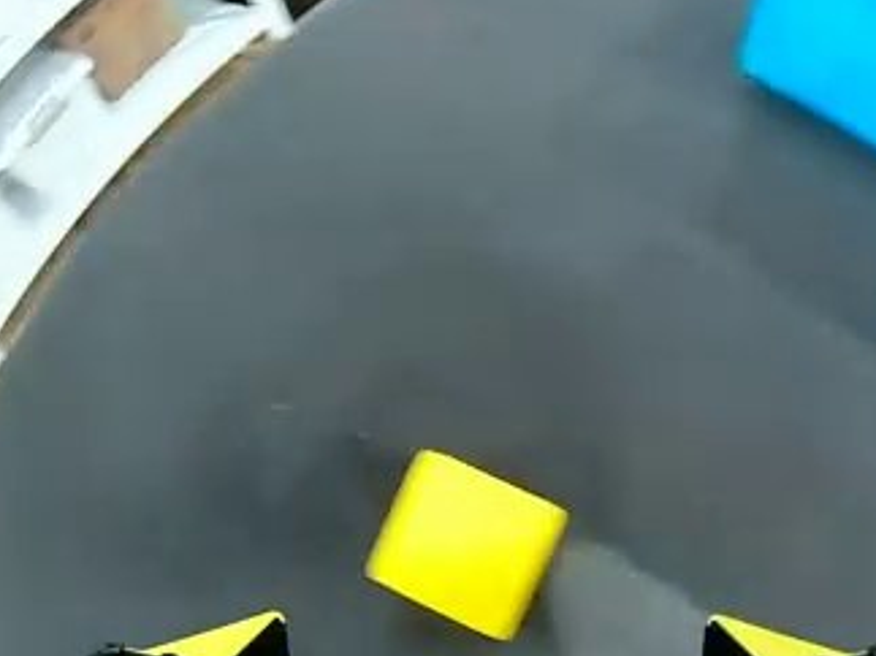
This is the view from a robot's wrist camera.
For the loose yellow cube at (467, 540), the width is 3 cm.
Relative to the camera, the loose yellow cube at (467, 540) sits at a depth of 11 cm.
